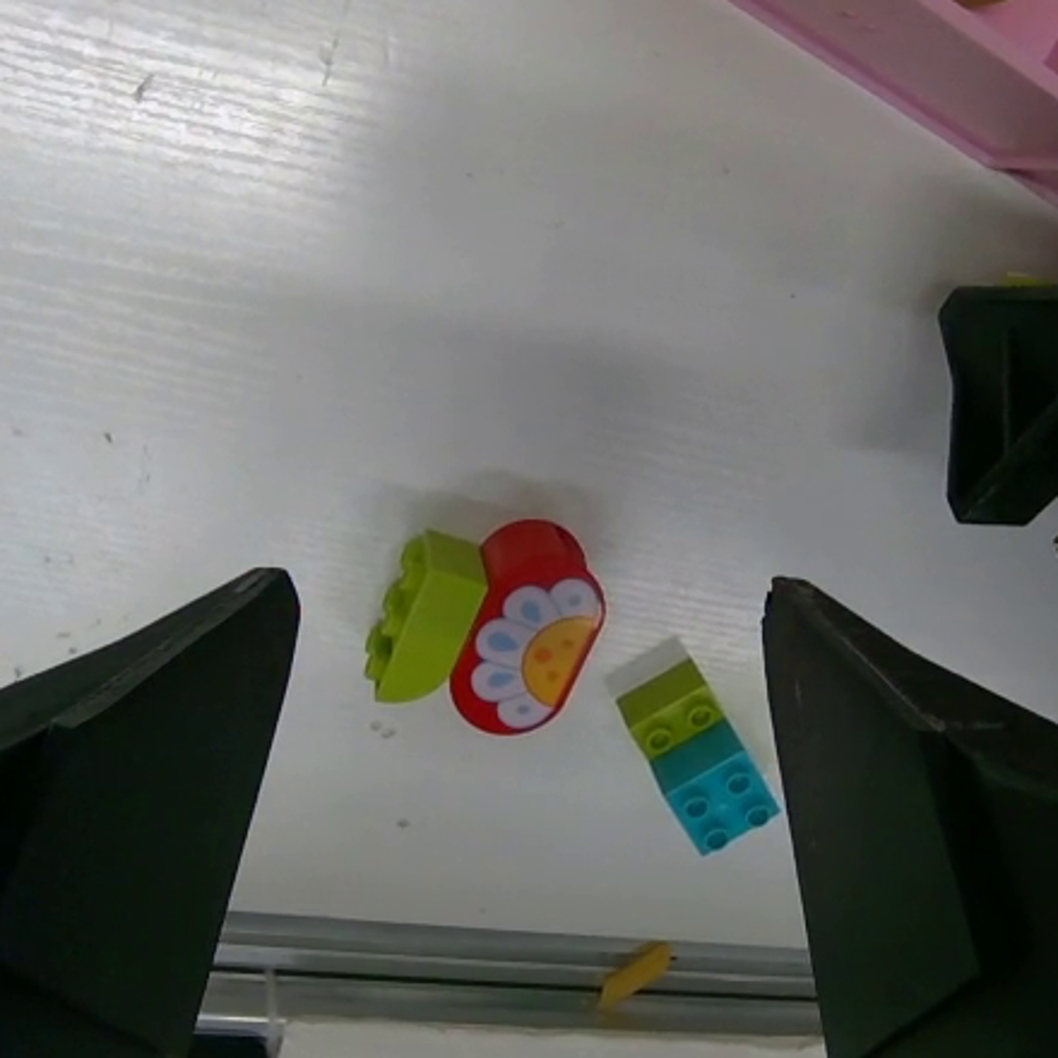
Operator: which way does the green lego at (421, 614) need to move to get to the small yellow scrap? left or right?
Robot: Right
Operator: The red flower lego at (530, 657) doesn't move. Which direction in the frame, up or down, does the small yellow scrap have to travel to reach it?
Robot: Up
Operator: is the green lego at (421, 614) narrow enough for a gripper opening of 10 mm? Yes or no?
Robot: No
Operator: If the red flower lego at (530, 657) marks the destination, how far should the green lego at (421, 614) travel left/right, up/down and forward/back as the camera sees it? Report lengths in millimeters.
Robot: 32 mm right, then 15 mm down, then 11 mm forward
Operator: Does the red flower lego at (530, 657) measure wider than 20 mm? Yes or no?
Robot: Yes
